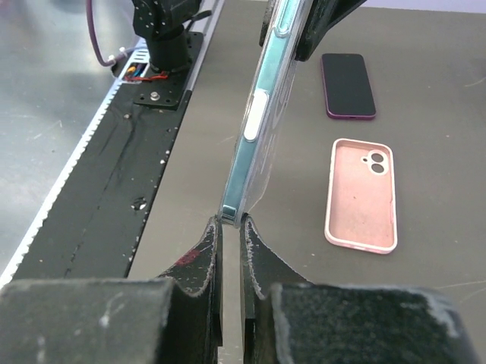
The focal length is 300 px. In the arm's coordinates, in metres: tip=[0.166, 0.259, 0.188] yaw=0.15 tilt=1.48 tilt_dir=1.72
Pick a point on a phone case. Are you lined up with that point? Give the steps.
Phone case: at (254, 155)
Where the gripper would land if lowered vertically: (235, 224)
Error right in the picture ≈ 0.007 m
Error up in the picture ≈ 0.012 m
Picture right, in the arm's axes = (cos(yaw), sin(yaw)) = (cos(0.15), sin(0.15)) = (0.989, 0.149)
Picture up, in the arm's axes = (-sin(yaw), cos(yaw)) = (-0.149, 0.989)
Move = error right × picture right + error up × picture up = 0.007 × (0.989, 0.149) + 0.012 × (-0.149, 0.989) = (0.005, 0.013) m
Target = tip + move = (0.166, 0.259) + (0.005, 0.013) = (0.171, 0.272) m
Distance to move = √(0.005² + 0.013²) = 0.014 m
Lined up (within 0.02 m)? 0.014 < 0.02, so yes
